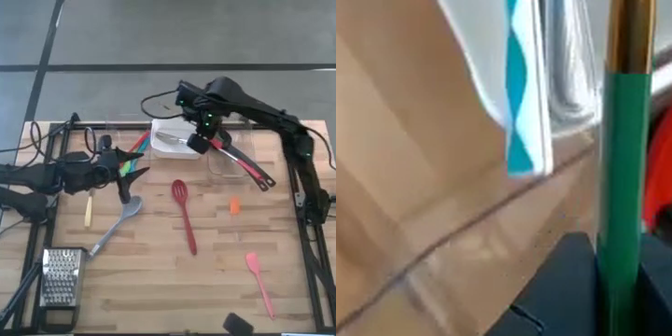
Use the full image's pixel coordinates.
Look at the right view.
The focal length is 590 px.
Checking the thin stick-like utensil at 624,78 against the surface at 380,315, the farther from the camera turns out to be the surface at 380,315.
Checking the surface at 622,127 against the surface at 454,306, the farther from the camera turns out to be the surface at 454,306.
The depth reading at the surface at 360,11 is twenty-seven centimetres.
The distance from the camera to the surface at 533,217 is thirty centimetres.
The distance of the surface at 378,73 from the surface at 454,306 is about twelve centimetres.
